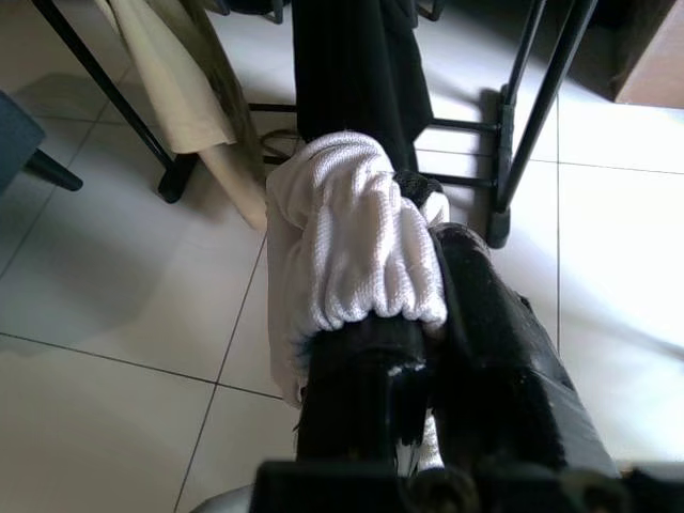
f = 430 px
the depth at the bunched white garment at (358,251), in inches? Approx. 2.6in
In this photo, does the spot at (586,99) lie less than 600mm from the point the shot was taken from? No
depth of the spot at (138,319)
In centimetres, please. Approx. 84.7cm
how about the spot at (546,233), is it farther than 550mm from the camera Yes
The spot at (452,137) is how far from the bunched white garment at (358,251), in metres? Approx. 1.004m
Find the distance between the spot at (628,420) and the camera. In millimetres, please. Approx. 699mm
